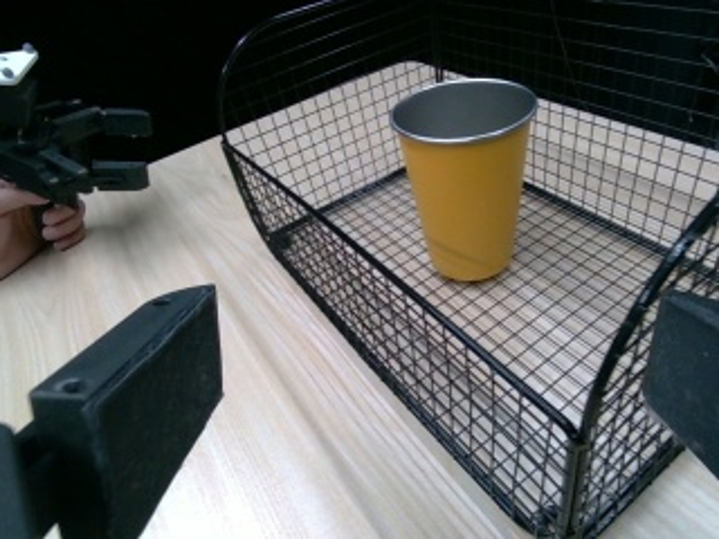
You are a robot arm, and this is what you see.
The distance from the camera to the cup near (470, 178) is 10.6 in.
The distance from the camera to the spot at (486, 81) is 12.1 in.
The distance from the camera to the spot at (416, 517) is 9.1 in.
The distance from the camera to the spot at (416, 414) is 10.4 in.
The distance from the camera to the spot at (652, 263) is 12.5 in.
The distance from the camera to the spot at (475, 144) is 10.0 in.
